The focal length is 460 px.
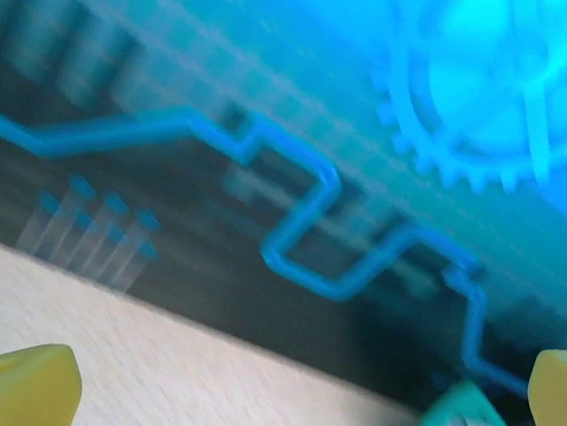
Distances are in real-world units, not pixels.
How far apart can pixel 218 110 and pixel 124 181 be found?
126 millimetres

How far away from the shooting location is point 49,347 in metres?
0.09

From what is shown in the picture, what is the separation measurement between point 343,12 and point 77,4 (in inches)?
8.45

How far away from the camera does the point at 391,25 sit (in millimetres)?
384

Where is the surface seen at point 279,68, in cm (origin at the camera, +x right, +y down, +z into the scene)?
(-0.3, -12.8, 40.4)

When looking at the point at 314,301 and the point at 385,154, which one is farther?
the point at 314,301

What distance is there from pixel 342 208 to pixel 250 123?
142mm

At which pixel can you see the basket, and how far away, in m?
(450, 423), 0.638 m

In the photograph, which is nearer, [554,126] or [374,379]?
[554,126]

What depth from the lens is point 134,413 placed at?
48.3 cm

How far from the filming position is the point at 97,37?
0.38 metres

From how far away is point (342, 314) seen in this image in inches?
24.11

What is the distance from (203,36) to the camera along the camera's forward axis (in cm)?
38.4

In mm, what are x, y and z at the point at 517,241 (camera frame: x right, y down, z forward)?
(283, 35, 546)

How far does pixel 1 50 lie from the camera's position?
0.39 m

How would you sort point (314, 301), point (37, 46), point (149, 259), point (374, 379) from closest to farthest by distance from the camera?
1. point (37, 46)
2. point (149, 259)
3. point (314, 301)
4. point (374, 379)

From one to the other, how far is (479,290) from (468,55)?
0.33m

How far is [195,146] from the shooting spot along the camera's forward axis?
1.474 ft
